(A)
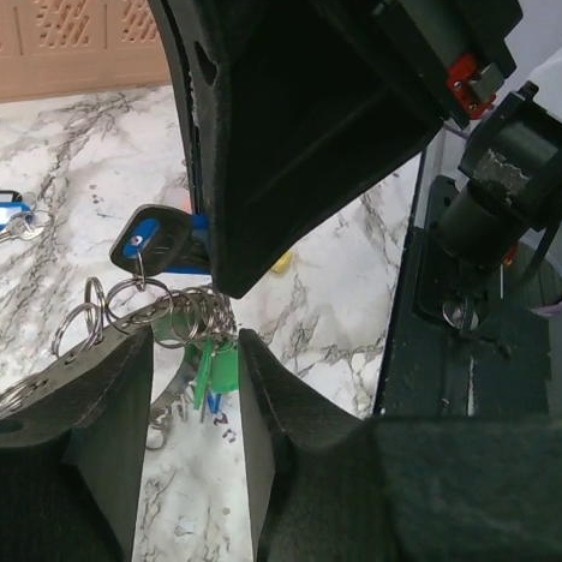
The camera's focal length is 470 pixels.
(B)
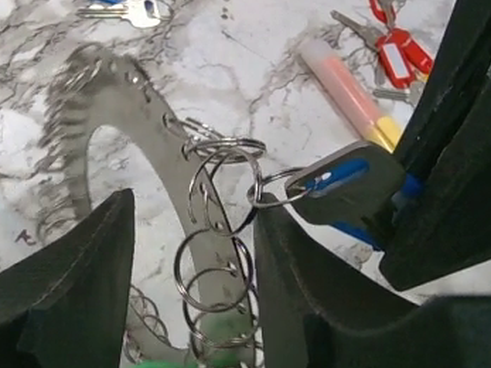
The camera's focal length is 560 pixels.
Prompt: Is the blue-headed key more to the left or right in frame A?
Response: left

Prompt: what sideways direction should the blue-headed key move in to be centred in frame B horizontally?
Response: left

